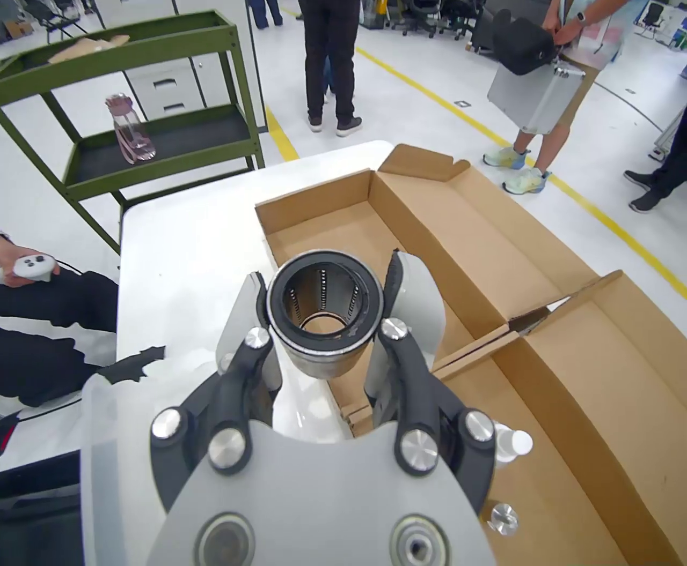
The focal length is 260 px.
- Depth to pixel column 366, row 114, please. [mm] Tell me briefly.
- In camera coordinates, pixel column 366, row 114 has a depth of 1861 millimeters.
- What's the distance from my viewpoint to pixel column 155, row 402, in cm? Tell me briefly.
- Along the camera's viewing axis, pixel column 155, row 402 is 30.6 centimeters out.
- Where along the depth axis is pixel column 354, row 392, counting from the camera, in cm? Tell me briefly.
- Pixel column 354, row 392 sits 30.2 centimeters from the camera.
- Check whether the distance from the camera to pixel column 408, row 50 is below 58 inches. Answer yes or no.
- No
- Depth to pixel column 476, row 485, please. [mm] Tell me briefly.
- In camera coordinates, pixel column 476, row 485 has a depth of 57 millimeters.
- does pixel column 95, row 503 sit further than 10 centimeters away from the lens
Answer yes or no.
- Yes
